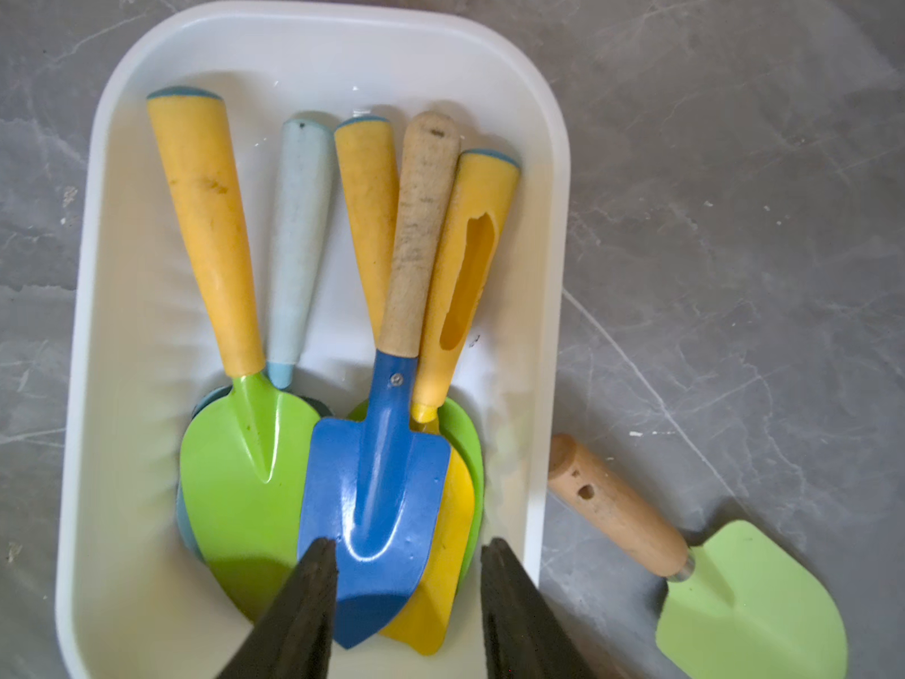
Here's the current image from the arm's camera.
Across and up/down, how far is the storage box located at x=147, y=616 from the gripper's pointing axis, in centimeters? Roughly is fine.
In the gripper's frame, pointing the fingers straight at the storage box located at x=147, y=616 calls for a shift of 10 centimeters left and 7 centimeters down.
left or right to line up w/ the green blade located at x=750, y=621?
Horizontally, the green blade located at x=750, y=621 is offset from the gripper to the right.
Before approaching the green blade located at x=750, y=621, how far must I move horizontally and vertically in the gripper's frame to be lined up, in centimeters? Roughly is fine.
In the gripper's frame, pointing the fingers straight at the green blade located at x=750, y=621 calls for a shift of 18 centimeters right and 11 centimeters down.
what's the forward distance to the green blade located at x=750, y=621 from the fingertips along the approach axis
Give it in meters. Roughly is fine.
For the fingertips to be even with the green blade located at x=750, y=621, the arm must advance 0.05 meters.
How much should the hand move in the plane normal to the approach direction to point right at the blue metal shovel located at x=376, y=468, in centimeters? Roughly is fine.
Aligning the claw with the blue metal shovel located at x=376, y=468 in the end effector's frame takes 1 centimeter left and 3 centimeters down.
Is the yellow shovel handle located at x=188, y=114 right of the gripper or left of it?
To bring the tool in line with the yellow shovel handle located at x=188, y=114, nudge it left.
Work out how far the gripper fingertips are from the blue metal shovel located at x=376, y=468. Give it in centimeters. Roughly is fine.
From the fingertips, the distance to the blue metal shovel located at x=376, y=468 comes to 7 centimeters.
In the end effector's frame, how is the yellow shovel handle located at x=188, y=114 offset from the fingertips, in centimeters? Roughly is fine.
Measured from the fingertips in the tool frame, the yellow shovel handle located at x=188, y=114 lies 7 centimeters left, 9 centimeters up and 9 centimeters forward.
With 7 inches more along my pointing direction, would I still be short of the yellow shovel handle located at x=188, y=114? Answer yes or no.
No
